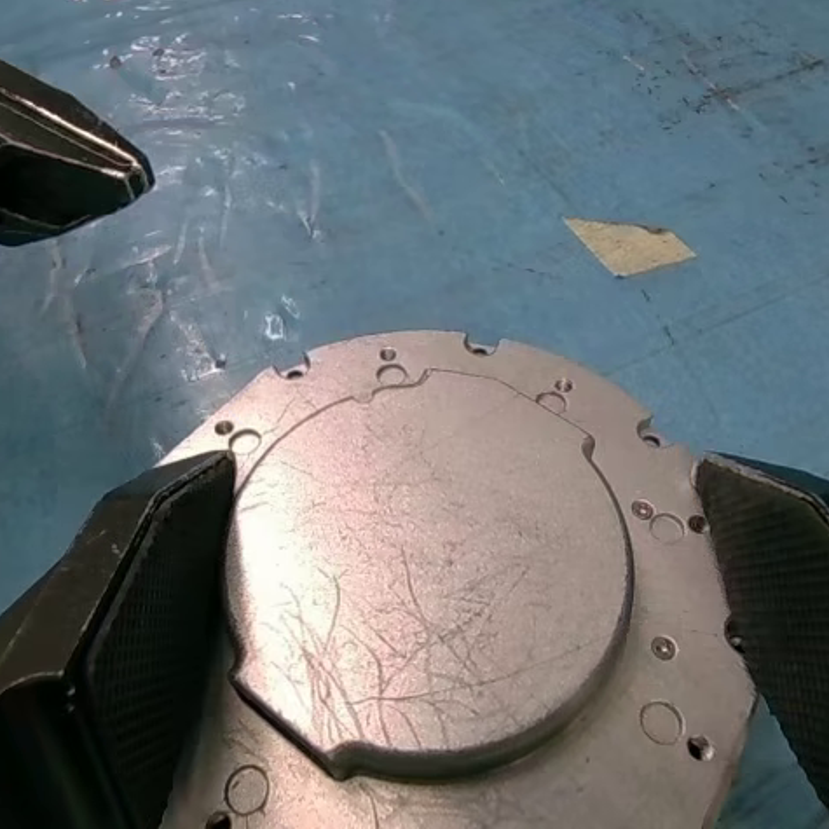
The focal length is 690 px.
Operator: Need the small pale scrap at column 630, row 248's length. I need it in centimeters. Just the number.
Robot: 2.9
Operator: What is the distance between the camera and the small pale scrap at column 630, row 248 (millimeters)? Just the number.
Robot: 189
